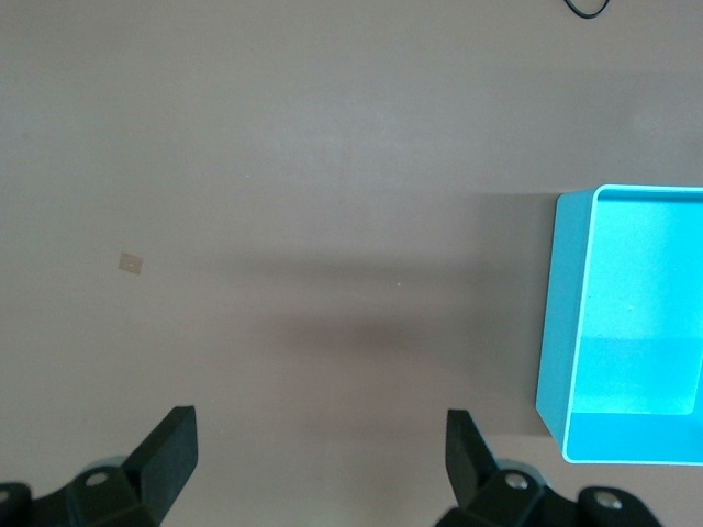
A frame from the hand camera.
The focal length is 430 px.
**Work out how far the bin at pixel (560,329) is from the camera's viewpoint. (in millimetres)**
roughly 513mm

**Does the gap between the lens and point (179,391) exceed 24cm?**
yes

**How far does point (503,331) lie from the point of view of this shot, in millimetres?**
roughly 569mm

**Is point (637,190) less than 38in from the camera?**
yes

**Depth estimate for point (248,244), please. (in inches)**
roughly 21.7in

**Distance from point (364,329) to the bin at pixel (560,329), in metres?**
roughly 0.244m

